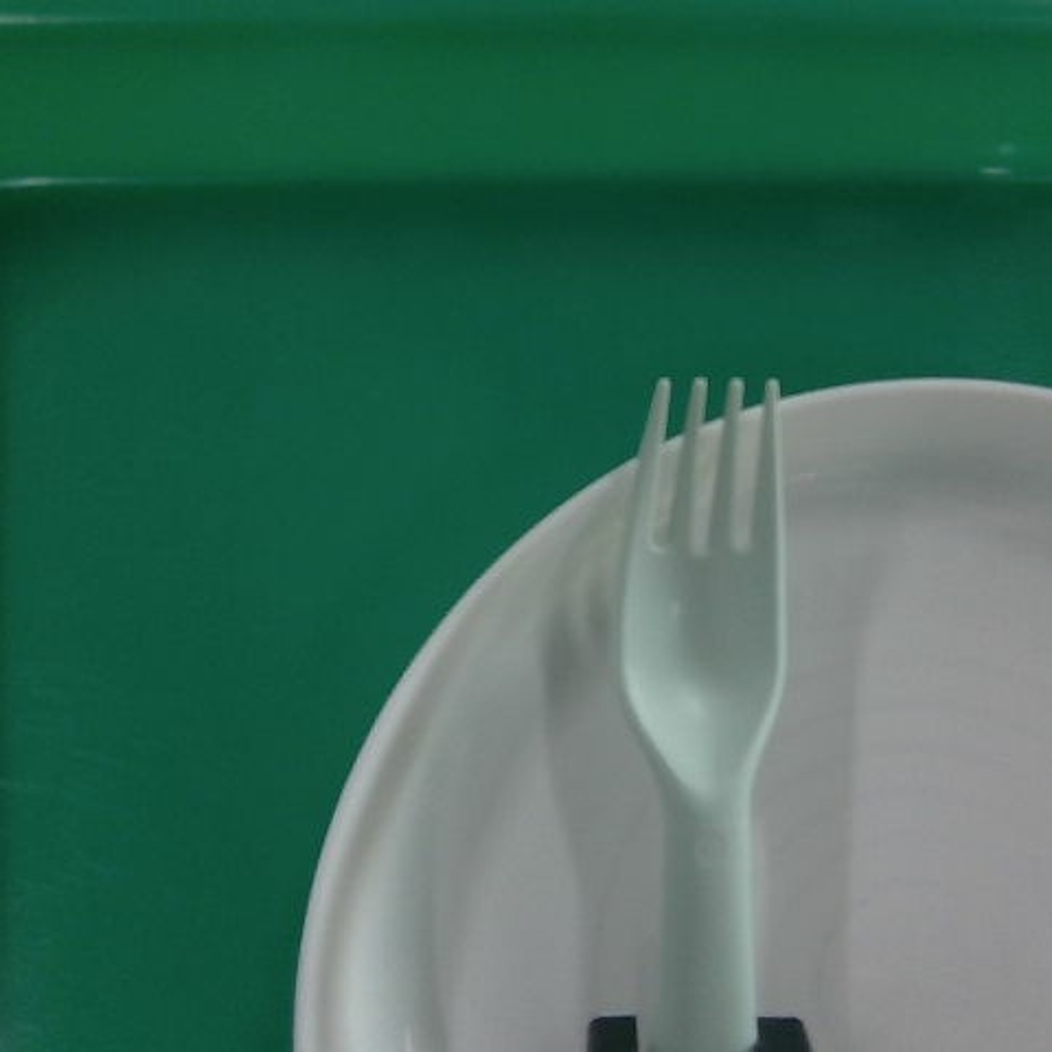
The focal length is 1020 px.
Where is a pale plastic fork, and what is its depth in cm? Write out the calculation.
Location: (700, 658)
Opposite edges: (630, 714), (774, 714)
Size in pixels = 774 - 630 = 144 px
Physical size ≈ 2.2 cm
Distance = focal length × physical size / size in pixels = 1020 × 2.2 / 144 = 15.6 cm
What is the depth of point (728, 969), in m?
0.151
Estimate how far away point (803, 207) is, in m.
0.170
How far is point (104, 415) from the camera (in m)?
0.165
